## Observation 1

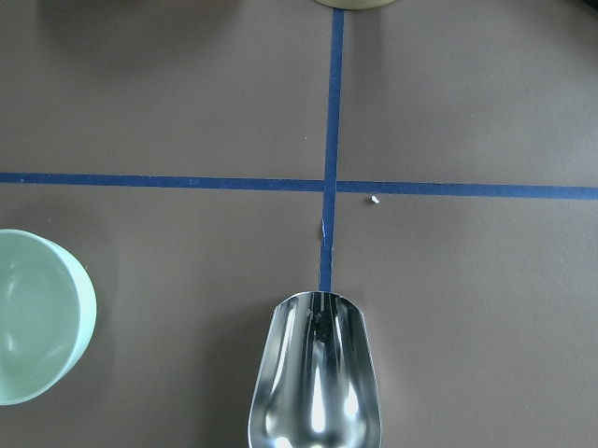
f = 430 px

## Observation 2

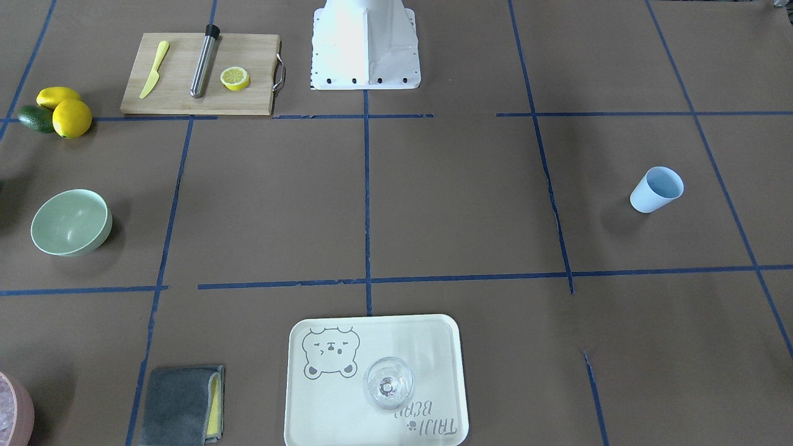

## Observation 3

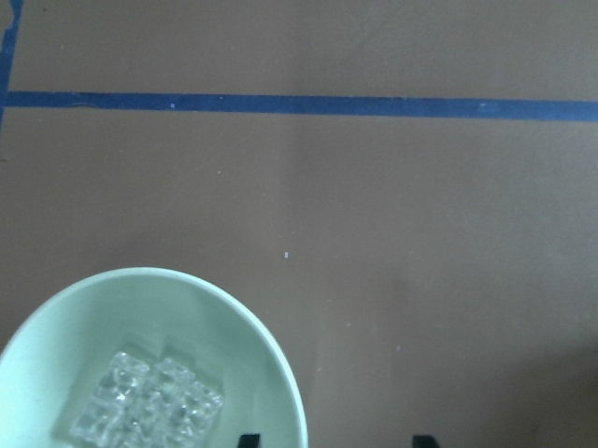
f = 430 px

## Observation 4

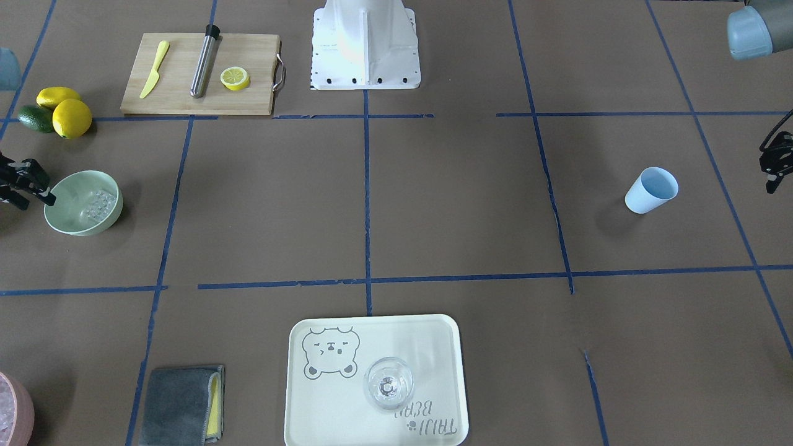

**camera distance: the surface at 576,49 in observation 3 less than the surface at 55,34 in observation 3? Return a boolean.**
true

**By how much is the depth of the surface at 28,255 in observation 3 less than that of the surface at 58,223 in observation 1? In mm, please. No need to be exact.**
154 mm

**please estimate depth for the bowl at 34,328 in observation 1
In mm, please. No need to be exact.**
384 mm

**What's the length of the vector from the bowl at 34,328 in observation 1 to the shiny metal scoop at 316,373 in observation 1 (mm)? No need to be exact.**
256 mm

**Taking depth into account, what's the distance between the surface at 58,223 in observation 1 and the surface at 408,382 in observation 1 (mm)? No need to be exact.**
338 mm

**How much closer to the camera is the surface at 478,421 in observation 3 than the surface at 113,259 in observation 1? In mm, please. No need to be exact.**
189 mm

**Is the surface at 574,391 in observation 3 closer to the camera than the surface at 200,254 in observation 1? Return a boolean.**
true

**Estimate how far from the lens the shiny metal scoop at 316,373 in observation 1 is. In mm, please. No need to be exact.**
332 mm

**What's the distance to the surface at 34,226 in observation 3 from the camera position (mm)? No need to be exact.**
245 mm

